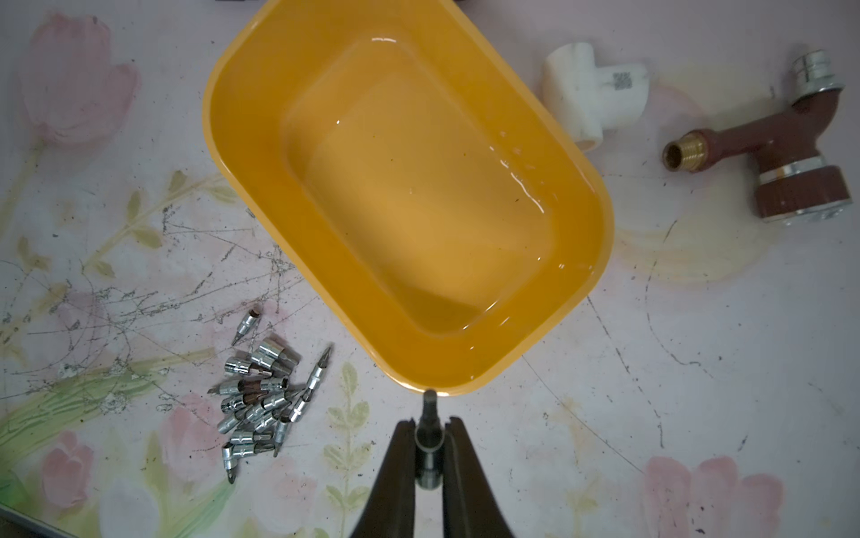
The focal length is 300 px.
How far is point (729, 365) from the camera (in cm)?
22.8
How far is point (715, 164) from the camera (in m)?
0.224
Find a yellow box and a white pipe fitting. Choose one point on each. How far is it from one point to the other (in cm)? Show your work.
Yellow box: pixel (428, 197), depth ≈ 23.9 cm
White pipe fitting: pixel (595, 99), depth ≈ 19.5 cm
Offset across the image ≈ 11.9 cm
Depth offset = 23.9 − 19.5 = 4.4 cm
Distance = √(offset across the image² + depth offset²) = √(11.9² + 4.4²) = 12.7 cm
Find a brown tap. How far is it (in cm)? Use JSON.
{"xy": [777, 135], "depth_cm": 19.8}
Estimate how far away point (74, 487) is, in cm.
27.5
